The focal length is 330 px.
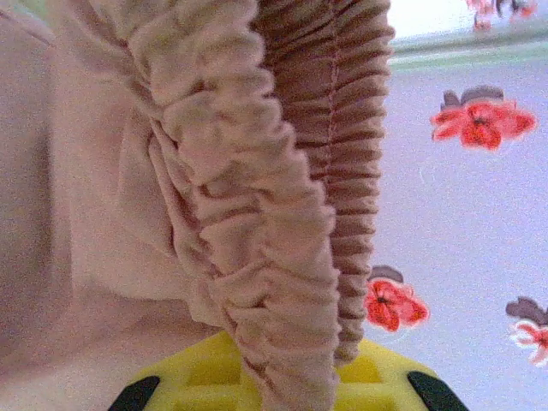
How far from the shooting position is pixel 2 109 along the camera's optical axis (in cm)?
18.9

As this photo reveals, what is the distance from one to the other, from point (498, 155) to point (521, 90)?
8.8cm

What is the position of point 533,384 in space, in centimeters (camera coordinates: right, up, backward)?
(28.7, -20.0, -36.9)

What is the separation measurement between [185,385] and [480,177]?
472mm

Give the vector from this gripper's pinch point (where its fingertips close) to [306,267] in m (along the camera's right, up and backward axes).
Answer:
(0.003, 0.026, 0.036)

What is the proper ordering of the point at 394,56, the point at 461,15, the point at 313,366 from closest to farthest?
the point at 313,366, the point at 461,15, the point at 394,56

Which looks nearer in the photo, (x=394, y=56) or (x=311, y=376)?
(x=311, y=376)

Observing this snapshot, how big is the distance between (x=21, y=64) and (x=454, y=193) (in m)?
0.468

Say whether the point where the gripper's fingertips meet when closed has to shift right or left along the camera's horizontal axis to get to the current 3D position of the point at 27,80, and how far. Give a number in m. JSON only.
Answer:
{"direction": "left", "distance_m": 0.152}

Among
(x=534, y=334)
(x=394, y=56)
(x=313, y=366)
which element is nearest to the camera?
(x=313, y=366)

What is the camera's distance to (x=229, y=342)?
76 mm

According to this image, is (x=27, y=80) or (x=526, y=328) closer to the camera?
(x=27, y=80)

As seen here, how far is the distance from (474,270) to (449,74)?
10.78 inches

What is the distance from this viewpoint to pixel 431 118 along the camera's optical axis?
47.6 centimetres

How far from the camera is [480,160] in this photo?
1.426 ft

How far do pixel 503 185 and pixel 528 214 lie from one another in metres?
0.044

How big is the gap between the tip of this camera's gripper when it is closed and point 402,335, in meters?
0.416

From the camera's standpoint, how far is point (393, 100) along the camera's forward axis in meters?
0.512

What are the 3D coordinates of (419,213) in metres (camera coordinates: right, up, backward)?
(0.200, -0.011, -0.463)

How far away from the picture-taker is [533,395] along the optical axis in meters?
0.368

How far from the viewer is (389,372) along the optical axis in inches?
2.48

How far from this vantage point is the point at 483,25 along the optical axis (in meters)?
0.424

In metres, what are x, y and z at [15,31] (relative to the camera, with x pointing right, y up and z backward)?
(-0.155, 0.104, -0.197)

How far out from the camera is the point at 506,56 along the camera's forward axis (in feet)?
1.417

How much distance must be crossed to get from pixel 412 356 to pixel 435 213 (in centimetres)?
19.3

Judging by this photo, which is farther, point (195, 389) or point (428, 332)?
point (428, 332)

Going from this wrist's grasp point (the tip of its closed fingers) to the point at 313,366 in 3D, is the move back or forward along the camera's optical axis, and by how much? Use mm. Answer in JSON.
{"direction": "back", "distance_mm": 37}
